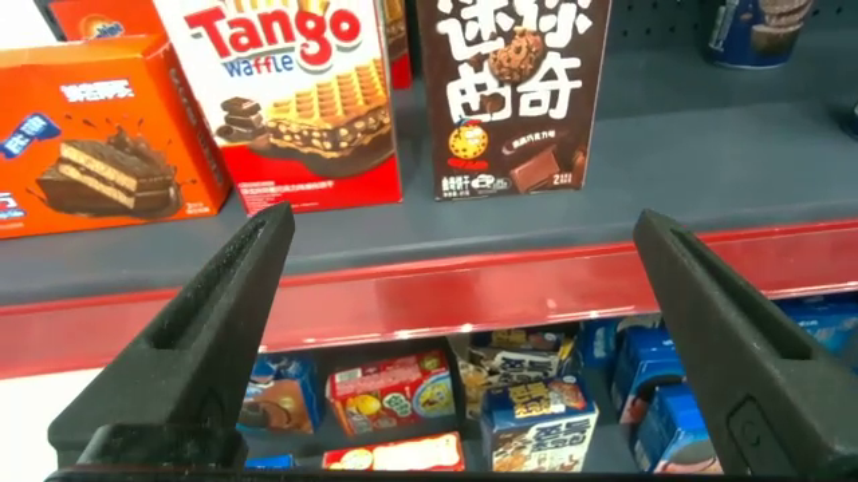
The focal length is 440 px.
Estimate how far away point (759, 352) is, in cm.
7.8
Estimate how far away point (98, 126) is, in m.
0.237
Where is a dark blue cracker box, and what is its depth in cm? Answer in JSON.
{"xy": [540, 414], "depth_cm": 43.9}
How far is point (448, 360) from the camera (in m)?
0.594
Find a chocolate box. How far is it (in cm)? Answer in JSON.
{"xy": [511, 51], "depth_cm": 21.0}
